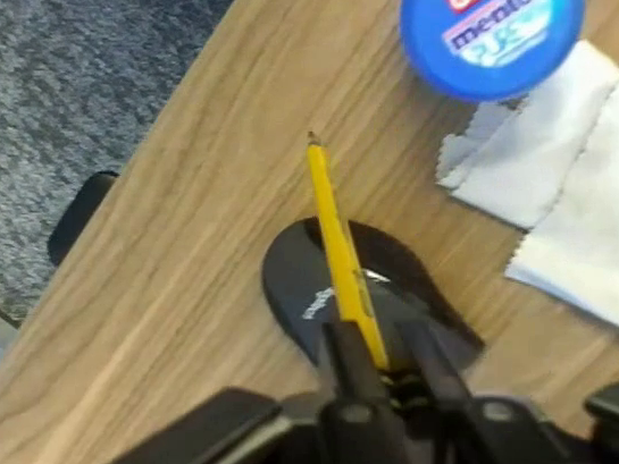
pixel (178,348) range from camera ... 43.1 centimeters
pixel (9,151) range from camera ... 123.0 centimeters
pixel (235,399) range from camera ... 12.2 centimeters
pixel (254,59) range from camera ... 38.1 centimeters
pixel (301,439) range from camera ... 12.4 centimeters
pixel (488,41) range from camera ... 26.7 centimeters
